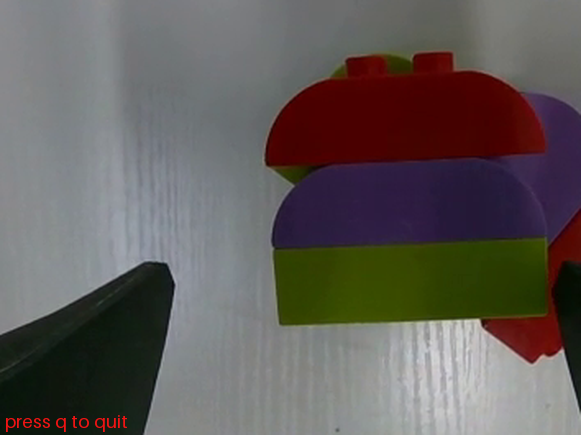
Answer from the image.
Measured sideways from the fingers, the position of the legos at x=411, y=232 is 1 cm right.
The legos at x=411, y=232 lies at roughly 15 cm from the camera.
